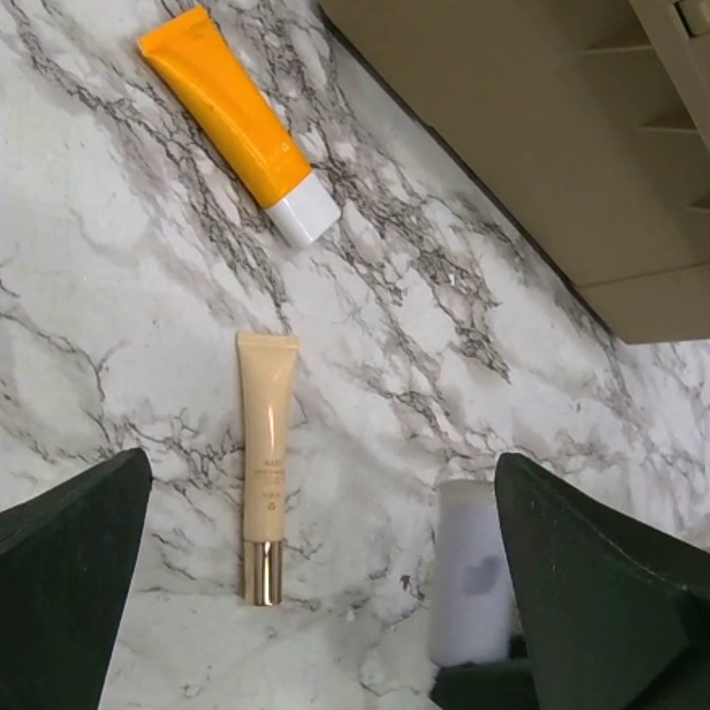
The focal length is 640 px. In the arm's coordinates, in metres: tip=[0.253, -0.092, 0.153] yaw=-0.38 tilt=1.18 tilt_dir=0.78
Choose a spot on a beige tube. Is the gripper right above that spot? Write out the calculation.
Beige tube: at (267, 356)
Where the gripper would land: (82, 471)
Offset right in the picture ~ 0.080 m
Offset up in the picture ~ 0.055 m
Picture right, in the arm's axes = (cos(yaw), sin(yaw)) = (cos(-0.38), sin(-0.38)) = (0.929, -0.371)
Picture up, in the arm's axes = (-sin(yaw), cos(yaw)) = (0.371, 0.929)
Move = offset right * picture right + offset up * picture up = 0.080 * (0.929, -0.371) + 0.055 * (0.371, 0.929) = (0.095, 0.021) m
Goal = tip + move = (0.253, -0.092) + (0.095, 0.021) = (0.348, -0.071) m
Distance to move = sqrt(0.095**2 + 0.021**2) = 0.097 m
Lined up (within 0.02 m)? 0.097 >= 0.02, so no
